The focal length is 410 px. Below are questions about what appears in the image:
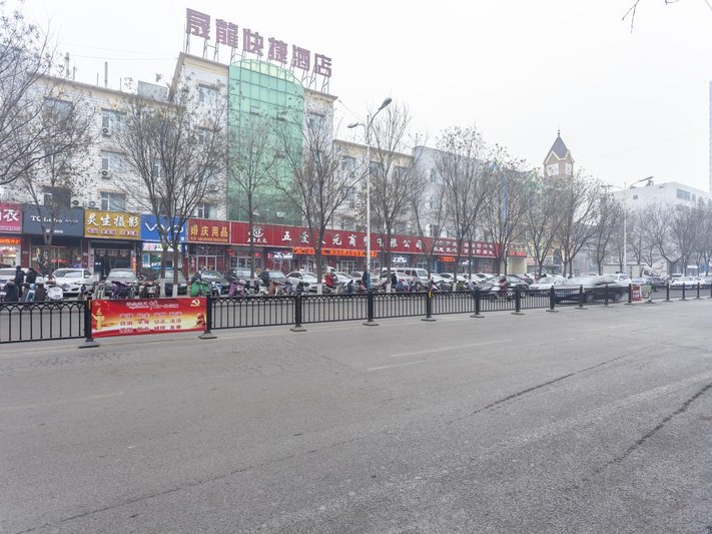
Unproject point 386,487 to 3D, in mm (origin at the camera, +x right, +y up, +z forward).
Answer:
(223, -1646, 3050)

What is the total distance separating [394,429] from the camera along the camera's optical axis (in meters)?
4.21

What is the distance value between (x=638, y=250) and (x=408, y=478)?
197 ft

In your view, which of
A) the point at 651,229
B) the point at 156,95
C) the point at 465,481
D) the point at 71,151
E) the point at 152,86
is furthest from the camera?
the point at 651,229

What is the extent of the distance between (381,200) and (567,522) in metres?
23.3

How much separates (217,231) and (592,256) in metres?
43.6

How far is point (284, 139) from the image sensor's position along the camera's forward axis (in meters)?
24.5

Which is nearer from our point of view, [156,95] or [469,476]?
[469,476]

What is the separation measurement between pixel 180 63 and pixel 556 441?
36.8m

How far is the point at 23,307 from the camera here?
9.34 m

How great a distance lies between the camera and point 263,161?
27151 mm

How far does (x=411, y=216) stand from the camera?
120 feet

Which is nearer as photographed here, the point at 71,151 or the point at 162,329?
the point at 162,329

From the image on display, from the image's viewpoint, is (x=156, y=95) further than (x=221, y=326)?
Yes

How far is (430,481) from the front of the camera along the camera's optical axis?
3.14m

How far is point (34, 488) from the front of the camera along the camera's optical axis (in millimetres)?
3020

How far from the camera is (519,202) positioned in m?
29.7

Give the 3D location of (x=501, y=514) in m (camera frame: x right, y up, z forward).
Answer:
(0.96, -1.64, 2.73)

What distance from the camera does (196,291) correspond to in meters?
18.1

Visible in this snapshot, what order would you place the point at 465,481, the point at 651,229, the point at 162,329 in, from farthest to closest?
the point at 651,229, the point at 162,329, the point at 465,481

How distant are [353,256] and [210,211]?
13.9 m

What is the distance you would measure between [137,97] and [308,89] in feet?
72.8

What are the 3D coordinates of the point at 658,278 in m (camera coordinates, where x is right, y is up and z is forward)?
(34.41, -1.24, 47.07)
